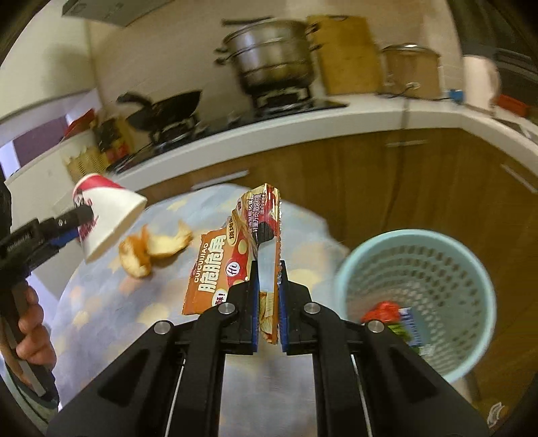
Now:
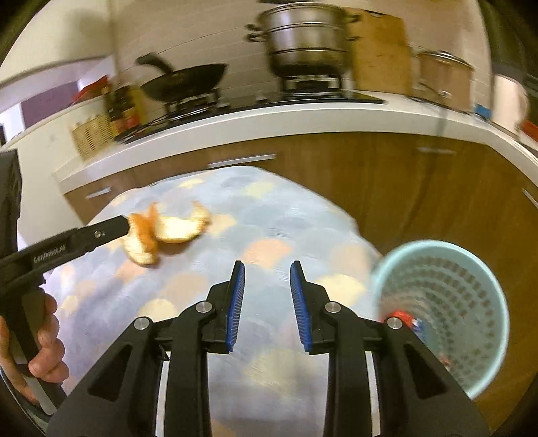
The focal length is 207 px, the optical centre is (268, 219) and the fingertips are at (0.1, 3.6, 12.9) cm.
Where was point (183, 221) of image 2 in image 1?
[170, 238]
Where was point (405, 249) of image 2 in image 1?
[374, 241]
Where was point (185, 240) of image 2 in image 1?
[173, 254]
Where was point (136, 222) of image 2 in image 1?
[132, 242]
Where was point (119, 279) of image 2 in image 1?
[121, 291]
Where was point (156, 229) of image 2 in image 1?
[148, 247]
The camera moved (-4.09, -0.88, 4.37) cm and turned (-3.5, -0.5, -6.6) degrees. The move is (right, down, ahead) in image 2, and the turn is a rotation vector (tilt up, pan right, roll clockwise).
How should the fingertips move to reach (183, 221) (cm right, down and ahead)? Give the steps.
Match in image 1: (170, 238)
Lens distortion: too large to triangulate
Estimated depth ~ 29.2 cm
Right of the camera ~ -12.8 cm
Down from the camera ~ 0.3 cm
From the fingertips = (right, down, depth) - fingertips = (-12.8, 0.3, 29.2) - (0.1, 3.6, 12.9) = (-12.9, -3.3, 16.3) cm
Between the fingers? no
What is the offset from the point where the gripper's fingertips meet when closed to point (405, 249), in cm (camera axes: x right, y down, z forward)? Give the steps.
Match in image 1: (374, 241)
Lens distortion: too large to triangulate
Estimated depth ~ 27.1 cm
Right of the camera ~ 21.4 cm
Down from the camera ~ 4.8 cm
From the fingertips = (right, down, depth) - fingertips = (21.4, 4.8, 27.1) - (0.1, 3.6, 12.9) = (21.3, 1.2, 14.2) cm
Between the fingers? no
